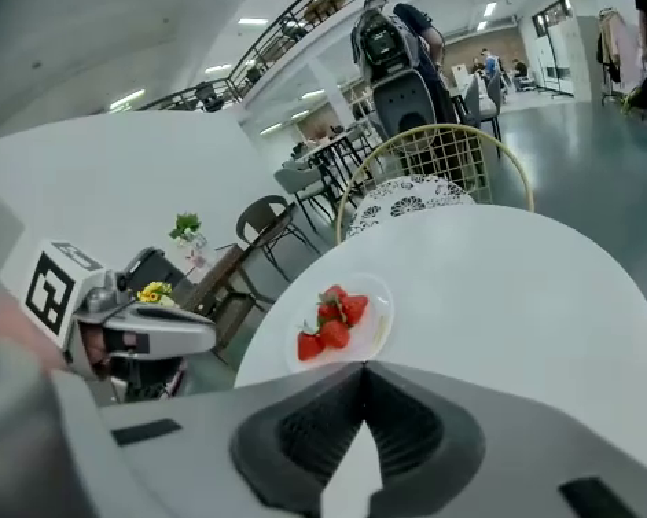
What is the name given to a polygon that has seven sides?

A heptagon

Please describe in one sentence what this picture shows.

The picture shows a gripper in front of a round white table holding a plate of strawberries, in a spacious indoor area with chairs, tables and people in the background.

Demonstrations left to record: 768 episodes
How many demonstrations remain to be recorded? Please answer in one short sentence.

There are 768 episodes left to record.

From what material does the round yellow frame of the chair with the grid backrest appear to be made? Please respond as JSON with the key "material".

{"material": "metal"}

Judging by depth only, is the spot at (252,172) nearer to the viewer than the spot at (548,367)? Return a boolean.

false

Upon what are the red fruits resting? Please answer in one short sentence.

The red fruits are resting on a plate.

